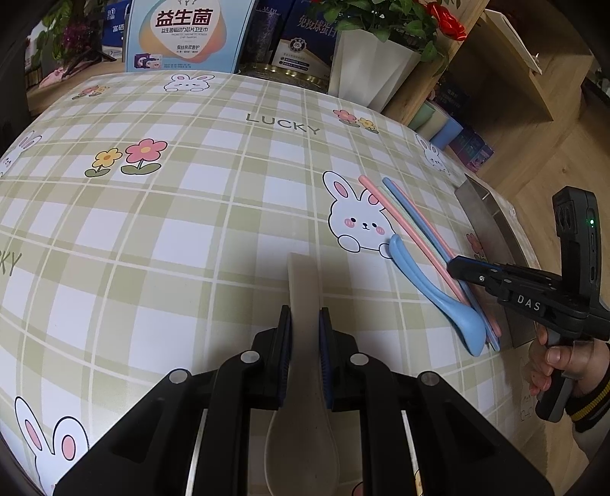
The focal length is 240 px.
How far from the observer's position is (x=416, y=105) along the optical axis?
35.5cm

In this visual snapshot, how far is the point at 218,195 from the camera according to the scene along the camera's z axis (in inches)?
6.32

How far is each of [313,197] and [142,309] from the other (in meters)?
0.15

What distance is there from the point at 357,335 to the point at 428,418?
91mm

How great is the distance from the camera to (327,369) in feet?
0.25

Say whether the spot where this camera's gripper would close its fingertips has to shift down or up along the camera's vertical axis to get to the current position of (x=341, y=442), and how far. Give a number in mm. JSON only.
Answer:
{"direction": "down", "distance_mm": 71}

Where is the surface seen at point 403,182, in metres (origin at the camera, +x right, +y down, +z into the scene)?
(0.128, -0.092, 0.270)

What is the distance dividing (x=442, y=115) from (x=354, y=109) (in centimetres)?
25.5

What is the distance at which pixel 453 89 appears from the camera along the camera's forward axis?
1.671ft

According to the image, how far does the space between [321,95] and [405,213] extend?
0.28m

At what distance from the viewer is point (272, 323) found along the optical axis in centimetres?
12.6

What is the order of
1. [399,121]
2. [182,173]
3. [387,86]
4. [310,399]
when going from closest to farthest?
1. [310,399]
2. [182,173]
3. [387,86]
4. [399,121]

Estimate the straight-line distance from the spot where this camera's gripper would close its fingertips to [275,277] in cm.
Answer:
2.9

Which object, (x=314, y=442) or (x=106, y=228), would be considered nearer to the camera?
(x=314, y=442)

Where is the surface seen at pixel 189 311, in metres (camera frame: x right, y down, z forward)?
(-0.061, 0.031, 0.113)

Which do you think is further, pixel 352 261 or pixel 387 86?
pixel 387 86

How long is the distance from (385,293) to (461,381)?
0.11m

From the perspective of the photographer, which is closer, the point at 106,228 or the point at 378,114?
the point at 106,228

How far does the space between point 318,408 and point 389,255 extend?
0.14 m

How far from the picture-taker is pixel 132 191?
0.446 feet

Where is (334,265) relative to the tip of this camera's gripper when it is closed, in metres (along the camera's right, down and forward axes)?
(0.022, -0.027, 0.032)

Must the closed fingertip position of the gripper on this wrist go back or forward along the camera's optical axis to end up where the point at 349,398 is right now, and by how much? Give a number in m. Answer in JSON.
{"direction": "back", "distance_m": 0.066}

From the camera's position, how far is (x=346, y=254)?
0.17 meters

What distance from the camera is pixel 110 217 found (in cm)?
12.0

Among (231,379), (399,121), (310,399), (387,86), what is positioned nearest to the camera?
(231,379)

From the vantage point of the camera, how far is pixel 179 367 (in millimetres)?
96

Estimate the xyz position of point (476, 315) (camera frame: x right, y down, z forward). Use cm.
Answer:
(15.7, 5.6, 16.5)
